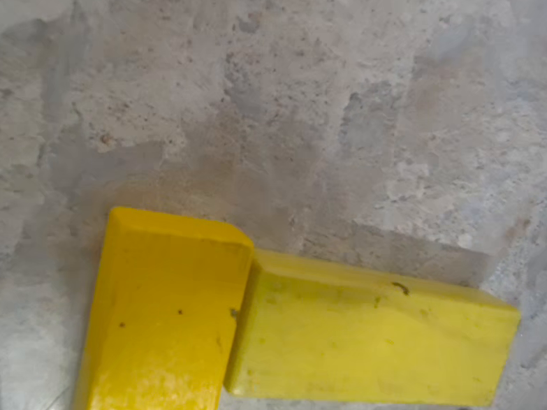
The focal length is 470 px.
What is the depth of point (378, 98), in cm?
11.9
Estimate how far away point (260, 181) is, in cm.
11.1
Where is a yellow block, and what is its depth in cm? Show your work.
Position in the image: (174, 265)
Edges: (77, 379), (217, 407)
Apparent size = √((217 − 77)² + (407 − 379)²) = 143 px
Actual size ≈ 3.0 cm
Depth = focal length × actual size ÷ apparent size = 470 × 3.0 ÷ 143 = 9.9 cm
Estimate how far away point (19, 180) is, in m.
0.091
